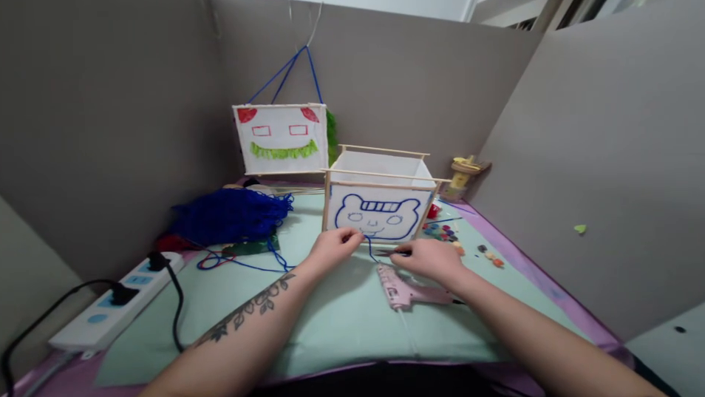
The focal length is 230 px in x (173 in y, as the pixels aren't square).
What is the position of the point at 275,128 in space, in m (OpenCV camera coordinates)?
(-0.168, -0.203, 0.498)

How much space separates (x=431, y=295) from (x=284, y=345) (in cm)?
24.0

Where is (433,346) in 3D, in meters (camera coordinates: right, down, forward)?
(0.112, 0.274, 0.336)

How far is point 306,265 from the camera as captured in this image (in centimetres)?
35.3

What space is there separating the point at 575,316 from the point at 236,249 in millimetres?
627

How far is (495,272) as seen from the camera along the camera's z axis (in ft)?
1.63

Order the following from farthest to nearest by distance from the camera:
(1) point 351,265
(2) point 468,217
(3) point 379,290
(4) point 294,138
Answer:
1. (2) point 468,217
2. (4) point 294,138
3. (1) point 351,265
4. (3) point 379,290

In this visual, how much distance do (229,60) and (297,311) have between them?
0.73 metres

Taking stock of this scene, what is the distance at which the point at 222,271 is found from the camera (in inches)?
16.06

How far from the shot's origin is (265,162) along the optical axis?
1.728 feet

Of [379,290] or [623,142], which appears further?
[623,142]

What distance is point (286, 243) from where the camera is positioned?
19.68 inches

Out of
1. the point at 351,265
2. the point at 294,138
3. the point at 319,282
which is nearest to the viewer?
the point at 319,282

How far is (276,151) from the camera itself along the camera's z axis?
0.52m

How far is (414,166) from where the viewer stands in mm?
591

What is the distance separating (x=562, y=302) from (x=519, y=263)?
0.346 feet

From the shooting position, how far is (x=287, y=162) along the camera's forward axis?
0.53 m

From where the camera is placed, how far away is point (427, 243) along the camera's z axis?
381 mm

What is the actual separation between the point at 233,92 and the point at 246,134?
22.0 centimetres

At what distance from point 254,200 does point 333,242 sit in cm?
24.2

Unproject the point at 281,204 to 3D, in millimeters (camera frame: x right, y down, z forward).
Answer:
(-165, 18, 538)

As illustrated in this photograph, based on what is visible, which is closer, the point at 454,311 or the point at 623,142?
the point at 454,311

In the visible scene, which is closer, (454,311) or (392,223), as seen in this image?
(454,311)
